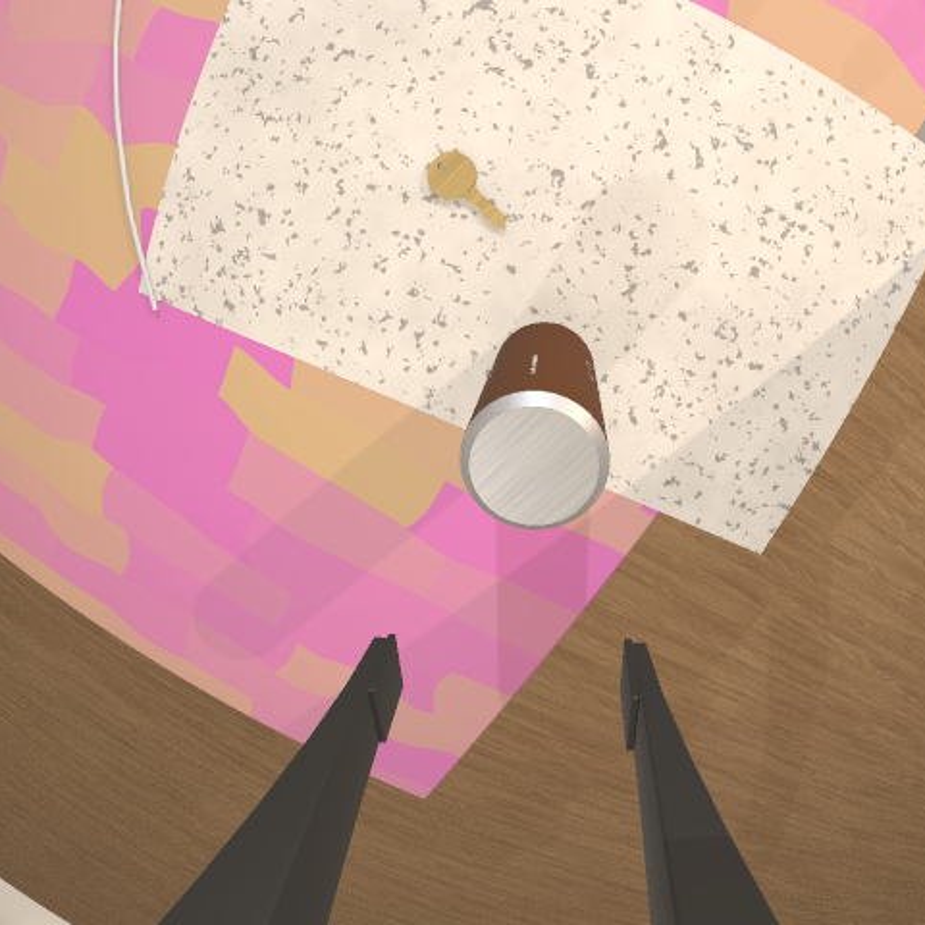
1. remaining TCP advance to point (579, 326)?
23.4 cm.
2. How far is the key at (461, 184) laterally from where the fingertips are?
Left 4.1 cm.
3. How far to the left or right of where the gripper is pointing is the can at (538, 432)?
Right 0.3 cm.
4. Is point (272, 372) to the gripper's left or to its right?
Left.
5. is point (579, 326) on the gripper's right side
Yes.
6. Please state the horizontal and vertical adjustment that aligns the gripper's axis with point (739, 158).
Right 10.2 cm; up 12.6 cm.
7. how far do the fingers have to go forward to get to the can at (538, 432)
10.1 cm.
8. How far ahead of the fingertips is the key at (461, 184), measured along the gripper's pointing direction?
22.8 cm.
